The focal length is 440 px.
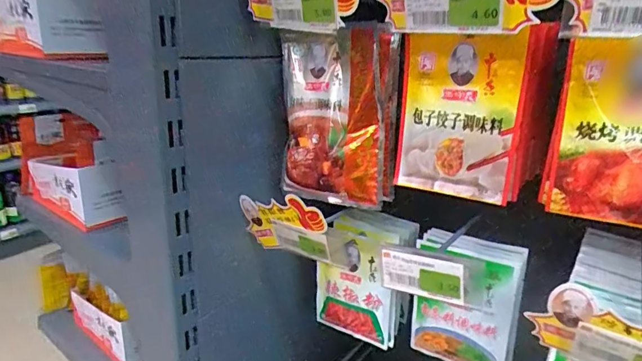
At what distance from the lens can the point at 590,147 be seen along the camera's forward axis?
0.393 m

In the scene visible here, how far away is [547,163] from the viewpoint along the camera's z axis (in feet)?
1.396

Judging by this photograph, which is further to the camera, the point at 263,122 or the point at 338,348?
the point at 338,348

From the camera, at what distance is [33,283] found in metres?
1.829

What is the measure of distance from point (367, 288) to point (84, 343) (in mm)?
560

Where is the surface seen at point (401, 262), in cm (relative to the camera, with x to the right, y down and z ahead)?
(7.8, 8.0, 42.8)

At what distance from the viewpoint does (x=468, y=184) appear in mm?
448

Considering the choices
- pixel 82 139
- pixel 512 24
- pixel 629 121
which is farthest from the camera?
pixel 82 139

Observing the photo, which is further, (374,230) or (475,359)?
(374,230)

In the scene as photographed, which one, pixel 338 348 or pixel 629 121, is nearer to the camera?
pixel 629 121

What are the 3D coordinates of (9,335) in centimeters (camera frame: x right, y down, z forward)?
(-120.9, 60.4, 170.7)

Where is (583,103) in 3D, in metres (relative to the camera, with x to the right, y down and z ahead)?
(0.233, -0.068, 0.392)

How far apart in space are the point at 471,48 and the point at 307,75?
183mm

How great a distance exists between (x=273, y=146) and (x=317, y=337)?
0.383m

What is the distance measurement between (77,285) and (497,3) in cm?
84.3

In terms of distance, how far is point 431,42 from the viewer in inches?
16.85

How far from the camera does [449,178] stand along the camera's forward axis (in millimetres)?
456

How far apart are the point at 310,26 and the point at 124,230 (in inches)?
18.61

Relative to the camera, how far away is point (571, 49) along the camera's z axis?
387 millimetres

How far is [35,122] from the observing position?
74.6 centimetres

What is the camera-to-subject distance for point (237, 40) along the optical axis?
496 mm

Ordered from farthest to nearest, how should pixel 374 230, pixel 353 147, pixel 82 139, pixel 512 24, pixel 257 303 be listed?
pixel 257 303, pixel 82 139, pixel 374 230, pixel 353 147, pixel 512 24

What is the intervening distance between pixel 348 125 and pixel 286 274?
39.6 cm
